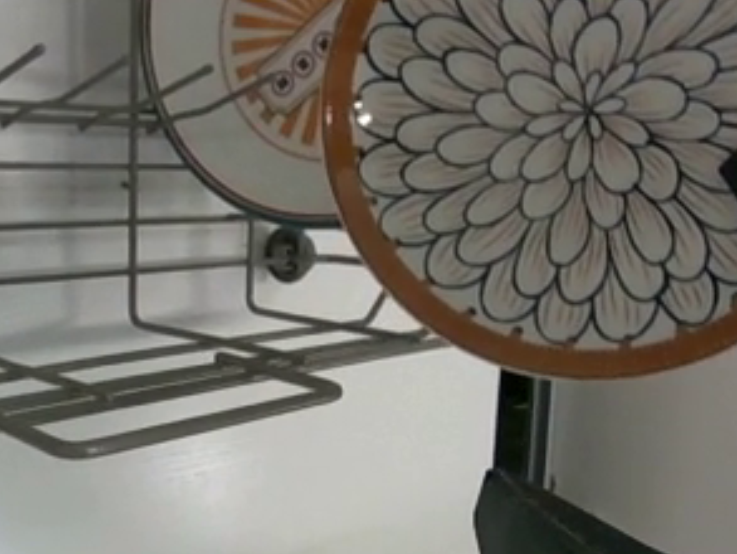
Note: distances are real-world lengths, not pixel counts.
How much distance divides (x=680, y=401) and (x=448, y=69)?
688mm

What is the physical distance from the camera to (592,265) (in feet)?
1.326

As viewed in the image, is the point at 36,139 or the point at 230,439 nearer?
the point at 36,139

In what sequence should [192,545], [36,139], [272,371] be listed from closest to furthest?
[272,371], [36,139], [192,545]

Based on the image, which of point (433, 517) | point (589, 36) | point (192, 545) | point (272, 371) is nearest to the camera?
point (589, 36)

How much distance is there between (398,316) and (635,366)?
36.8 cm

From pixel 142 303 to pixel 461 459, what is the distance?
1.254 ft

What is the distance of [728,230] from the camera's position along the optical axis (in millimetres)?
389

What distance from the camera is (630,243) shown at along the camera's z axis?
0.402 m

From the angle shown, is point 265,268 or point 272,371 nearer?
point 272,371

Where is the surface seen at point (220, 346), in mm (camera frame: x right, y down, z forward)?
(-92, 43, 601)

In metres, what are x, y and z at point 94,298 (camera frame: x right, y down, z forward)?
(-0.150, 0.011, 0.528)

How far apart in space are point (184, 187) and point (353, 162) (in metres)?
0.185

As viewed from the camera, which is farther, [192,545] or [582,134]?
[192,545]

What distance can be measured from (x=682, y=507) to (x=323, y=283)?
1.722 feet

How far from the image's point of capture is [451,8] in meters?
0.403

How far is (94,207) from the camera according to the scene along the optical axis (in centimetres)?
52.0

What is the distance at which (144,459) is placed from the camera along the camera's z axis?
1.873ft

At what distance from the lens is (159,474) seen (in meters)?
0.581

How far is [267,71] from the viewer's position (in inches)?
20.00

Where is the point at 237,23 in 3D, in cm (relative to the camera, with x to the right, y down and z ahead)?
(-6.8, -12.8, 51.1)

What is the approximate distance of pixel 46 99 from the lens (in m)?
0.489
